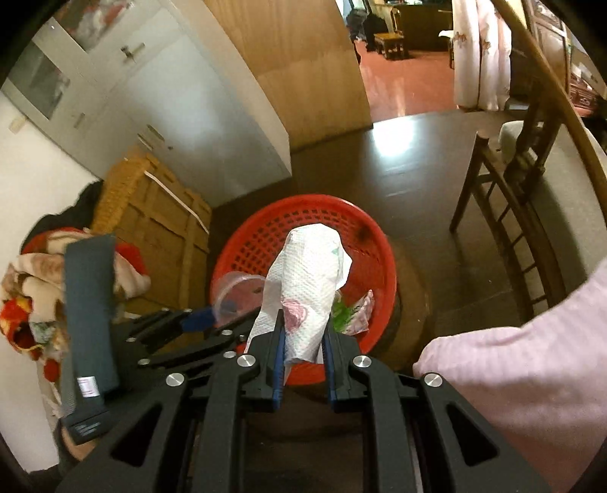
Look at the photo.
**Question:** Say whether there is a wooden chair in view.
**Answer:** Yes, on the right.

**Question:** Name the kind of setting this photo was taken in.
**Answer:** Inside a home

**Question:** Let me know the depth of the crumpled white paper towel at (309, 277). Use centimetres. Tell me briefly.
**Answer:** I'd estimate 11.2 cm.

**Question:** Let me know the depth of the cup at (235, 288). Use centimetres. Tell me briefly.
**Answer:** 18.7 cm, roughly.

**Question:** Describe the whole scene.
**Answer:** A black gripper holds a crumpled white paper towel over a red plastic basket that contains a clear plastic cup and some other items. A wooden chair and someone's pink sleeve are on the right, while a woven wicker piece and a pile of colorful fabric sit on the left near pale cabinets. An open doorway at the top leads to another room with a reddish floor and a light curtain.

